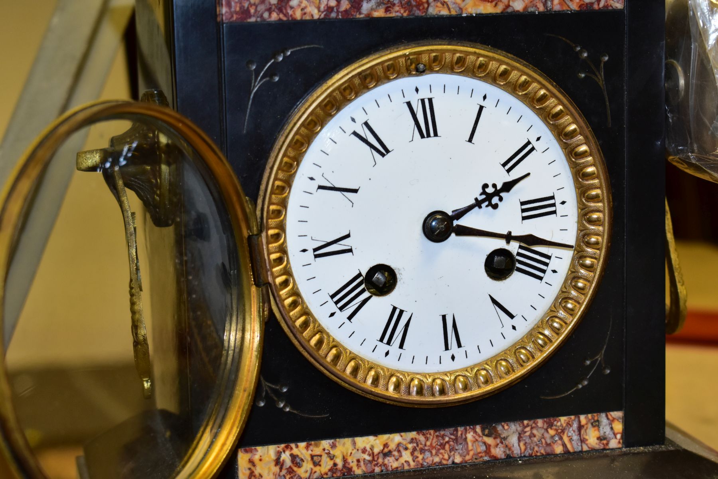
> What is the distance between the camera and the brass scroll handle seen at x=156, y=195, in centimetres? Return JSON.
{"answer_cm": 38.6}
> Please report the distance between the lens and the door hinge. Use centimetres. Return JSON.
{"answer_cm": 38.8}
> how far between the clock minute hand seen at x=508, y=236 and the door hinge seen at x=258, y=260
Use centimetres. Return JSON.
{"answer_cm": 9.1}
> Please determine how far apart the surface at x=109, y=169 and the brass scroll handle seen at x=156, y=195 are. Use centimetres. Return JSON.
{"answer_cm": 2.7}
> Tell me if the clock minute hand seen at x=508, y=236 is beyond 21 cm from the camera. Return JSON.
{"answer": true}
> What's the straight distance from the surface at x=178, y=385 over to the surface at x=78, y=341, in centimetres? Return JSON.
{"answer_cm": 5.2}
